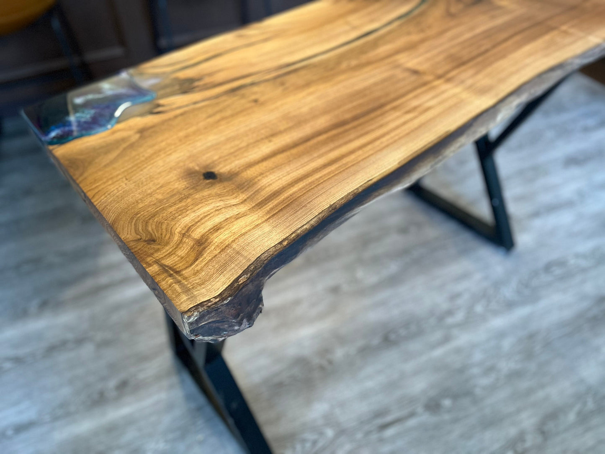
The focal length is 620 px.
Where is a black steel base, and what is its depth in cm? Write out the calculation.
Location: (491, 186)
Endpoints: (466, 226), (558, 83)
Span in pixels = sqrt((558 - 466)**2 + (226 - 83)**2) = 170 px
Real span ~ 50.0 cm
Distance = focal length * real span / span in pixels = 620 * 50.0 / 170 = 182.4 cm
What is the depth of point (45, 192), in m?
2.147
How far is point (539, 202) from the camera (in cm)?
202.9
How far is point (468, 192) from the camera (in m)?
2.085
